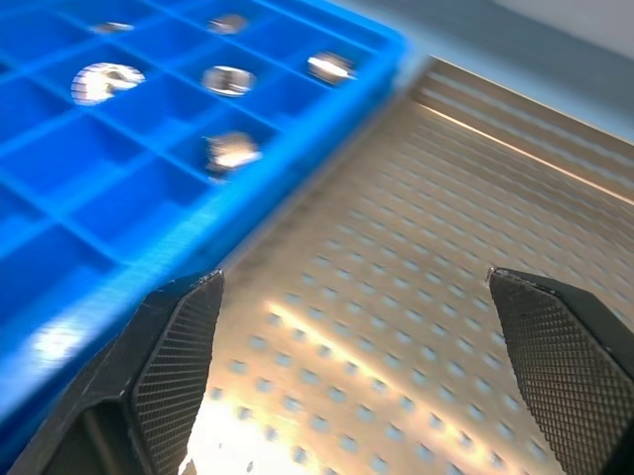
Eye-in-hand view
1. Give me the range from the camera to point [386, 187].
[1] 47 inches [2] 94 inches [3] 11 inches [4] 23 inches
[3] 11 inches
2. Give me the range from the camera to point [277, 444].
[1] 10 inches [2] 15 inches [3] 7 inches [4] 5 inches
[3] 7 inches
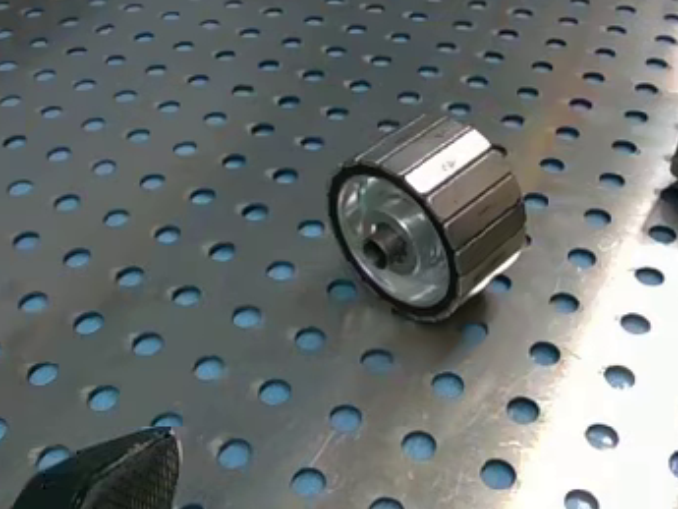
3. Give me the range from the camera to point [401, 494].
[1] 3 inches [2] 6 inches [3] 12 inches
[2] 6 inches
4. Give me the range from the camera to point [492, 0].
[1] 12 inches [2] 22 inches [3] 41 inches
[1] 12 inches
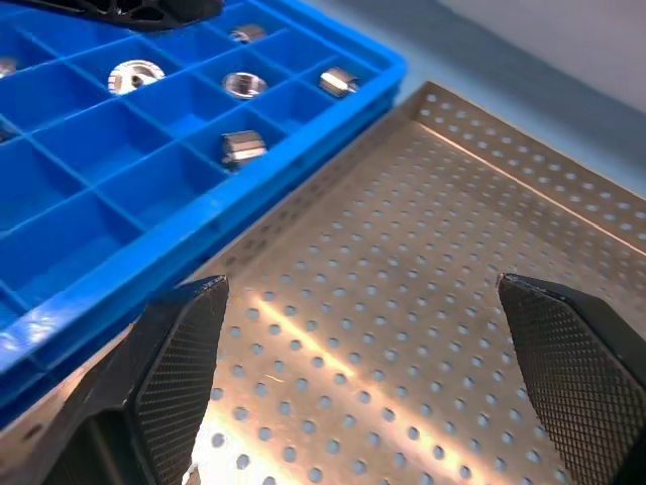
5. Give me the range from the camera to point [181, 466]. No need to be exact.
3 inches
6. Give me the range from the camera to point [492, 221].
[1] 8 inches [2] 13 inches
[2] 13 inches
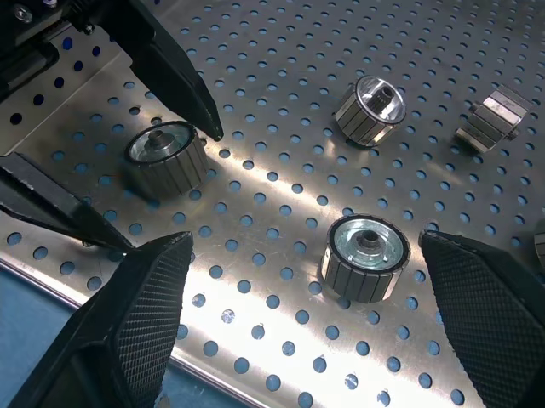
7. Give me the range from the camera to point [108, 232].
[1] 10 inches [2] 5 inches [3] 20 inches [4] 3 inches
[2] 5 inches
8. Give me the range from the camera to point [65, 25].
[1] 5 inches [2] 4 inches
[1] 5 inches
